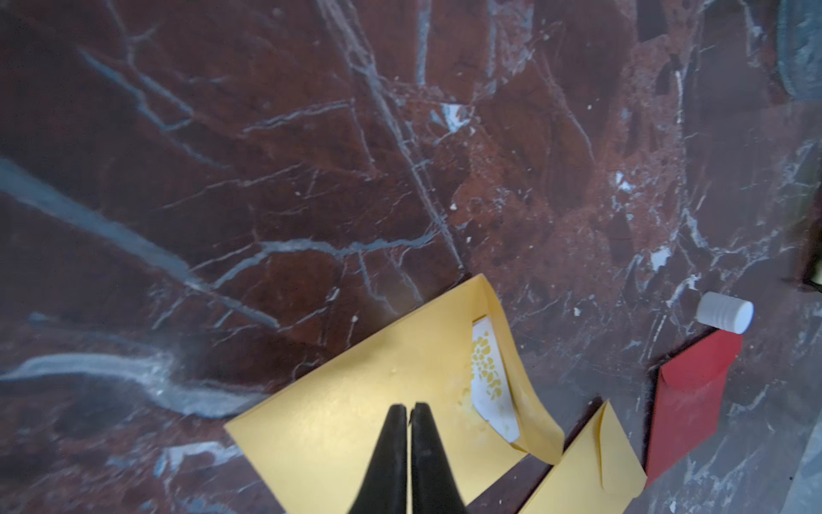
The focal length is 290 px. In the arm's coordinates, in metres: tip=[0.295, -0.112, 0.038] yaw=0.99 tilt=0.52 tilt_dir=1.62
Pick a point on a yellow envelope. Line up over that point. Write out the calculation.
Yellow envelope: pixel (355, 428)
Where the gripper would land: (382, 376)
Error right in the image ~ -0.012 m
Error up in the image ~ -0.020 m
Image right, in the arm's axes = (cos(yaw), sin(yaw)) = (cos(0.99), sin(0.99)) = (0.549, 0.836)
Image up, in the arm's axes = (-sin(yaw), cos(yaw)) = (-0.836, 0.549)
Move = error right * image right + error up * image up = -0.012 * (0.549, 0.836) + (-0.020) * (-0.836, 0.549) = (0.010, -0.021) m
New position = tip + move = (0.295, -0.112) + (0.010, -0.021) = (0.305, -0.133) m
Distance to move = sqrt(0.010**2 + (-0.021)**2) = 0.023 m
Lined up to begin with (within 0.02 m)? 0.023 >= 0.02, so no
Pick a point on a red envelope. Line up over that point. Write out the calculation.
Red envelope: pixel (689, 400)
Where the gripper would land: (382, 376)
Error right in the image ~ 0.257 m
Error up in the image ~ -0.082 m
Image right, in the arm's axes = (cos(yaw), sin(yaw)) = (cos(0.99), sin(0.99)) = (0.549, 0.836)
Image up, in the arm's axes = (-sin(yaw), cos(yaw)) = (-0.836, 0.549)
Move = error right * image right + error up * image up = 0.257 * (0.549, 0.836) + (-0.082) * (-0.836, 0.549) = (0.210, 0.170) m
New position = tip + move = (0.295, -0.112) + (0.210, 0.170) = (0.505, 0.058) m
Distance to move = sqrt(0.210**2 + 0.170**2) = 0.270 m
Lined up to begin with (within 0.02 m)? 0.270 >= 0.02, so no
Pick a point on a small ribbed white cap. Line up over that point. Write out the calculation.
Small ribbed white cap: pixel (725, 311)
Where the gripper would land: (382, 376)
Error right in the image ~ 0.254 m
Error up in the image ~ -0.008 m, after correcting for the viewing angle (in raw pixels, the point is above the landing spot)
Image right, in the arm's axes = (cos(yaw), sin(yaw)) = (cos(0.99), sin(0.99)) = (0.549, 0.836)
Image up, in the arm's axes = (-sin(yaw), cos(yaw)) = (-0.836, 0.549)
Move = error right * image right + error up * image up = 0.254 * (0.549, 0.836) + (-0.008) * (-0.836, 0.549) = (0.146, 0.208) m
New position = tip + move = (0.295, -0.112) + (0.146, 0.208) = (0.441, 0.096) m
Distance to move = sqrt(0.146**2 + 0.208**2) = 0.254 m
Lined up to begin with (within 0.02 m)? 0.254 >= 0.02, so no
